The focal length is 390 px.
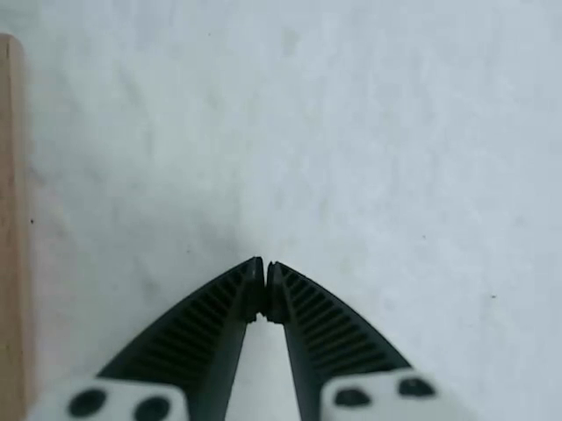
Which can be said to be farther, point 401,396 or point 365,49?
point 365,49

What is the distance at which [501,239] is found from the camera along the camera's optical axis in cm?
14.0

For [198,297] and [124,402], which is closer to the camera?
[124,402]

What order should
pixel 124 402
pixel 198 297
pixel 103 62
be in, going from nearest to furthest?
pixel 124 402, pixel 198 297, pixel 103 62

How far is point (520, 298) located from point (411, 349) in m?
0.04

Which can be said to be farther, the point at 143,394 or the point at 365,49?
the point at 365,49

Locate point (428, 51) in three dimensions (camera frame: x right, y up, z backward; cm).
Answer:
(4.8, 5.5, -13.8)

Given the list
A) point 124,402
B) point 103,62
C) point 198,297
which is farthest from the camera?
point 103,62

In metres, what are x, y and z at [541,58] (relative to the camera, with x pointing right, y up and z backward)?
(0.091, 0.055, -0.142)

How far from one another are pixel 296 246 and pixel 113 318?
0.06m

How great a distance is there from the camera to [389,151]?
0.14 meters

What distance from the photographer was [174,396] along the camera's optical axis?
76 mm

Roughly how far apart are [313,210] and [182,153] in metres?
0.05

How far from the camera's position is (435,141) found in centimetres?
13.7

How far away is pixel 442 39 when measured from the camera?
13.8 centimetres

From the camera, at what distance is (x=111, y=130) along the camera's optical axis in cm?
12.6

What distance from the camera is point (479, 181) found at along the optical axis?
0.14 metres

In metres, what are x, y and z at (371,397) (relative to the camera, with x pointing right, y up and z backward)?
(0.016, -0.036, -0.077)

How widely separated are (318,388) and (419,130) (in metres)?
0.09

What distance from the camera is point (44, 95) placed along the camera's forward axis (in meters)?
0.12

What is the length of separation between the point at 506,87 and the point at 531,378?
10.4cm

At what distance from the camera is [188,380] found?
83mm

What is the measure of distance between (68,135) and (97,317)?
0.06 m
